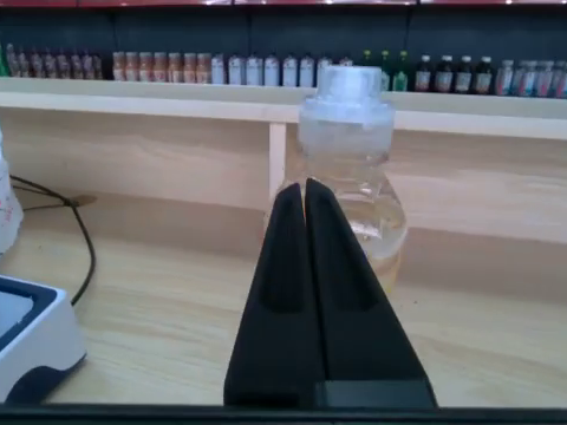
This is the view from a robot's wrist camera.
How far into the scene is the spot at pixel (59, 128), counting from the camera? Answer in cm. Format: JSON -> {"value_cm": 55.4}
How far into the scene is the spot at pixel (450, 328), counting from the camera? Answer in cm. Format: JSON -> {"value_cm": 32.8}
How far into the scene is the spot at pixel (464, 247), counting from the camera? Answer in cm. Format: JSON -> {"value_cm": 44.0}
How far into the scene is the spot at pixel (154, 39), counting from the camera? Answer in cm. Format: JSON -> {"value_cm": 179.7}
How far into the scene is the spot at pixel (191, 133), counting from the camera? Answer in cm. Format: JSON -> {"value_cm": 50.4}
